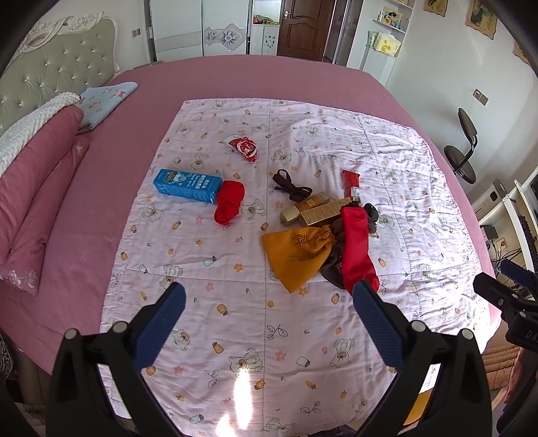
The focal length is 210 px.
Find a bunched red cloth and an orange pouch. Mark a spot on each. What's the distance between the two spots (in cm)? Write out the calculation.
Bunched red cloth: pixel (229, 207), depth ≈ 42.0 cm
Orange pouch: pixel (298, 255), depth ≈ 39.7 cm
Difference in the image plane ≈ 16.8 cm
Depth difference = 42.0 - 39.7 = 2.3 cm
Straight-line distance = √(difference in the image plane² + depth difference²) = √(16.8² + 2.3²) = 17.0 cm
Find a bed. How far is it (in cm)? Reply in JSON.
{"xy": [111, 188], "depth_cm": 47.7}
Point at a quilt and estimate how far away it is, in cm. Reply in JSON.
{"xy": [303, 353], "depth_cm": 31.3}
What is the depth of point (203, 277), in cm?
37.6
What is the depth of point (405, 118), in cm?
84.6
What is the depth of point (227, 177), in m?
0.500
